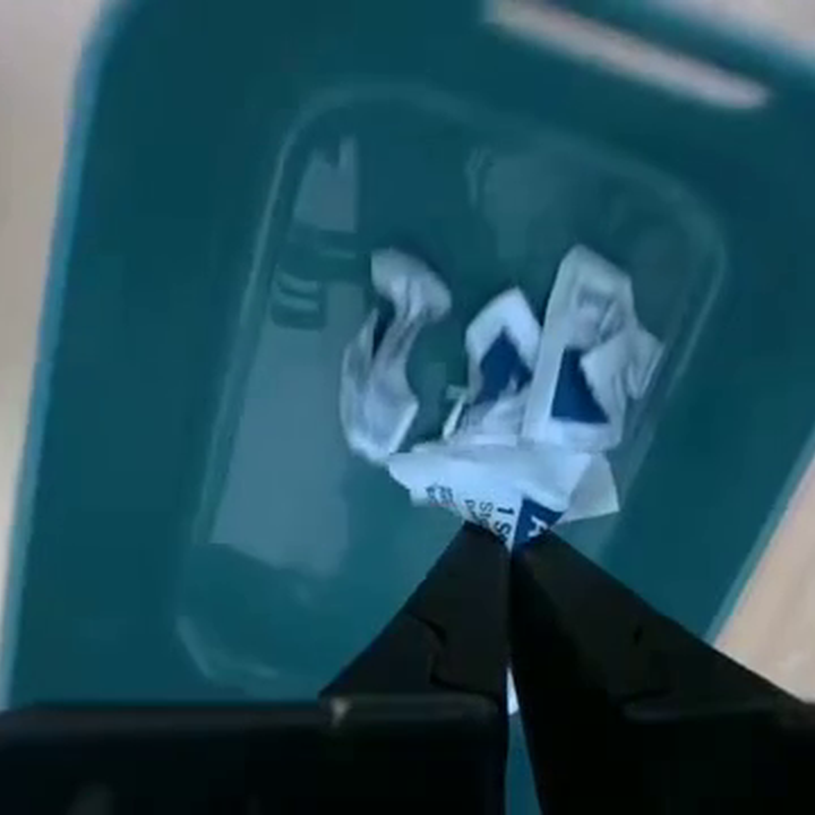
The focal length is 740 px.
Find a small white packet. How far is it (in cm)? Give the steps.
Location: (376, 399)
Opposite edges: (362, 453), (416, 262)
Apparent span = sqrt((416 - 362)**2 + (453 - 262)**2) = 198 px
Physical span ~ 5.2 cm
Depth = focal length * physical span / apparent span = 740 * 5.2 / 198 = 19.4 cm
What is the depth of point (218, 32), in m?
0.12
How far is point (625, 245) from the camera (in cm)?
17.9
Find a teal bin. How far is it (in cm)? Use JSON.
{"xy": [313, 132], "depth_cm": 16.8}
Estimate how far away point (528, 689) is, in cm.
8.8
